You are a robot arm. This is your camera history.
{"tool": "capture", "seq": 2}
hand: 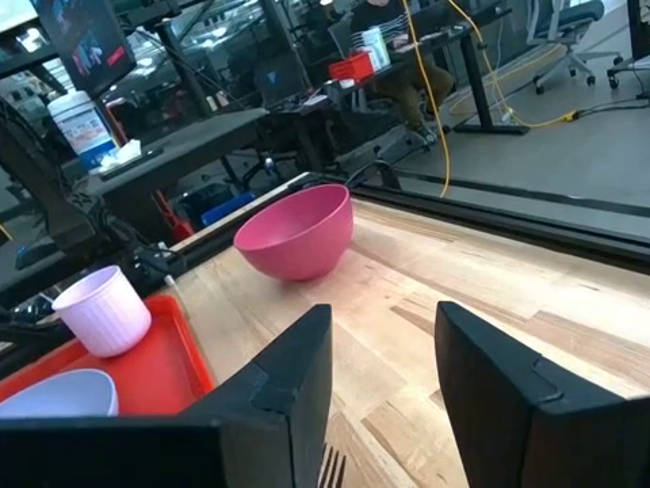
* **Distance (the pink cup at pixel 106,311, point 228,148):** 660 mm
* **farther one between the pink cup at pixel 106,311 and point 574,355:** the pink cup at pixel 106,311
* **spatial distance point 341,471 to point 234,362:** 191 mm
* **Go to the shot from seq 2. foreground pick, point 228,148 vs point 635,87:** point 228,148
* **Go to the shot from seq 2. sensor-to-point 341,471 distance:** 284 mm
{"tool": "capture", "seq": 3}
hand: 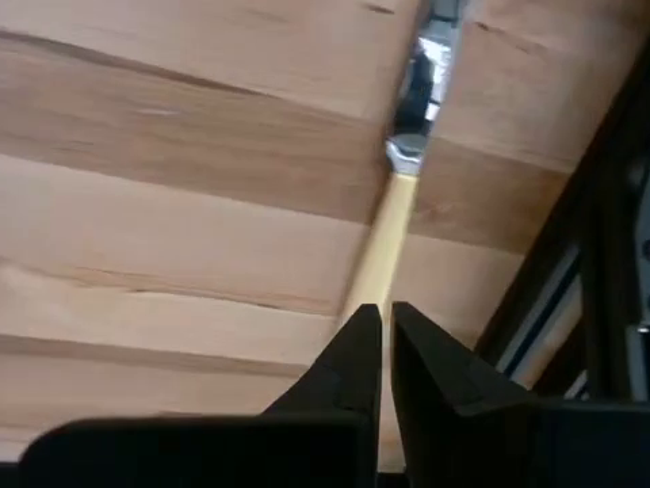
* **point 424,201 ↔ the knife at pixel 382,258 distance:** 31 mm
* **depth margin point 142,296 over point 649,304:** 44 mm
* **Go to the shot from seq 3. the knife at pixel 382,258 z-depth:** 197 mm
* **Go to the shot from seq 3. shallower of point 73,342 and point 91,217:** point 91,217
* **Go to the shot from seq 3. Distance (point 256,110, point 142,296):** 100 mm
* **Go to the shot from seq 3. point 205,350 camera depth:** 220 mm
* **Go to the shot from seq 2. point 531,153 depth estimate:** 2992 mm
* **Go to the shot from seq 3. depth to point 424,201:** 190 mm
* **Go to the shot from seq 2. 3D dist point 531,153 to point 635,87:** 1161 mm
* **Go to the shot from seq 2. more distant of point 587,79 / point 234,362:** point 587,79
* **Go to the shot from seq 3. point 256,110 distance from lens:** 163 mm
